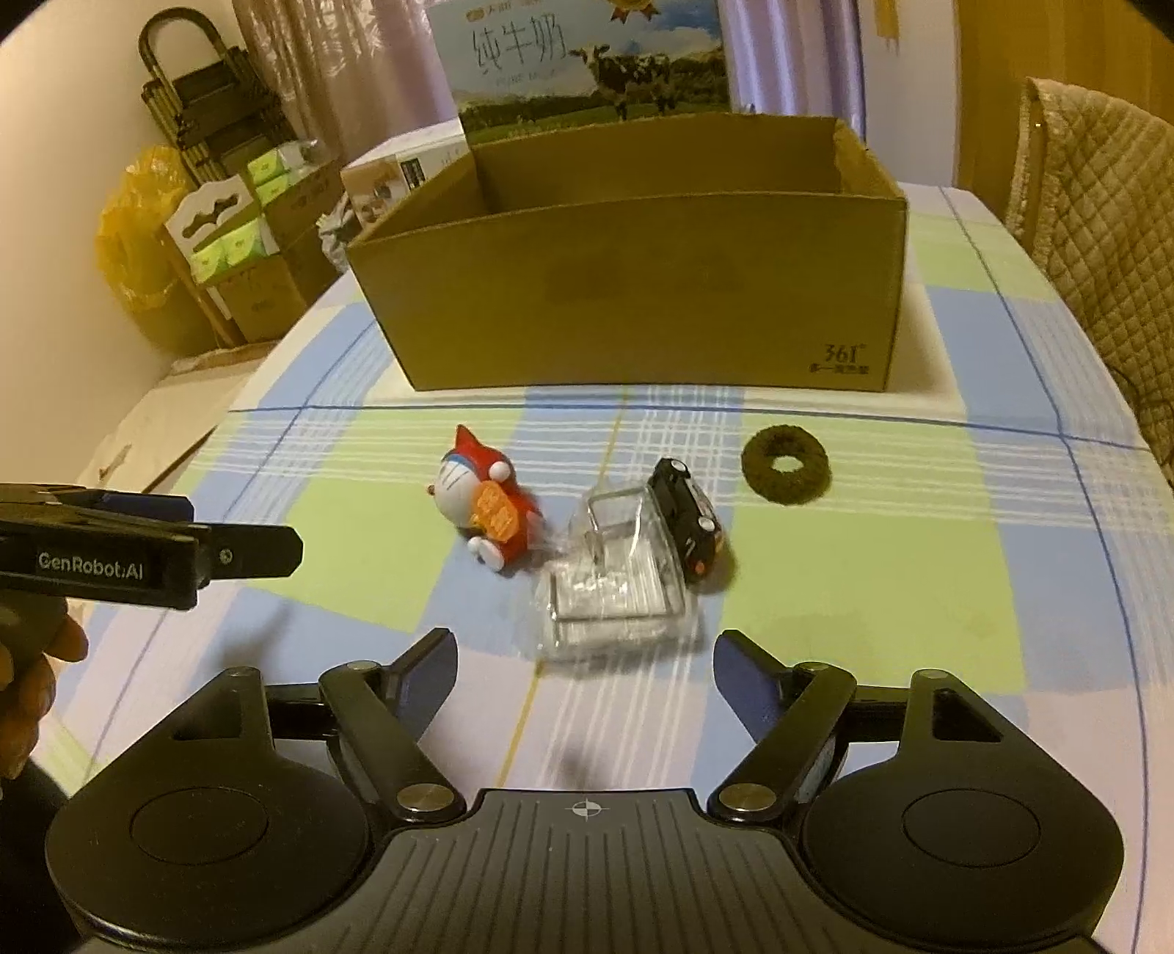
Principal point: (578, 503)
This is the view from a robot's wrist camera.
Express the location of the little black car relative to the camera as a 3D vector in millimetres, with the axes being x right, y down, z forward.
(47, 4, 243)
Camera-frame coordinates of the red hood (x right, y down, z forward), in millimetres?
(-46, 3, 261)
